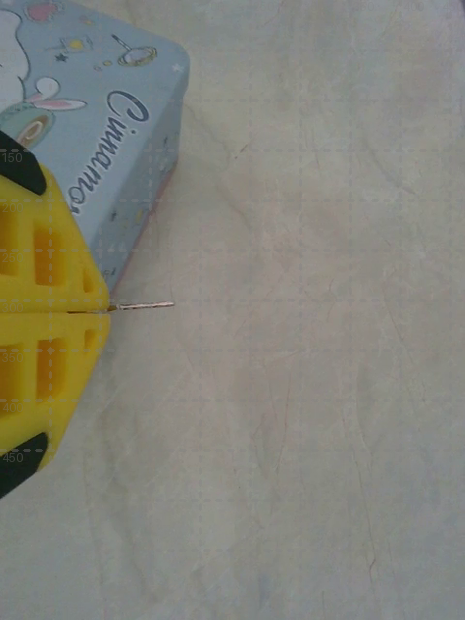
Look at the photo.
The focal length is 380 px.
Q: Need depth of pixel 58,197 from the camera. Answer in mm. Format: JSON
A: {"answer_mm": 69}
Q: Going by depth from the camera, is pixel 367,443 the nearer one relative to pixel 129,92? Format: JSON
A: {"answer": false}
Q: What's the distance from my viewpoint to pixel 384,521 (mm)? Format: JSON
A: {"answer_mm": 209}
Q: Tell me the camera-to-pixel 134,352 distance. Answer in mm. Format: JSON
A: {"answer_mm": 216}
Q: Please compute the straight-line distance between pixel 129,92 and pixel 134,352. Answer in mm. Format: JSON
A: {"answer_mm": 134}
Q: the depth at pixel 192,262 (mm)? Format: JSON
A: {"answer_mm": 243}
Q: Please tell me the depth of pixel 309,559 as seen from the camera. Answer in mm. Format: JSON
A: {"answer_mm": 195}
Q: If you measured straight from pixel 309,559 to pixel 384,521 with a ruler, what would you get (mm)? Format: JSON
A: {"answer_mm": 48}
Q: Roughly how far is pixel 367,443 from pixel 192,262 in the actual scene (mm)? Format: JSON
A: {"answer_mm": 152}
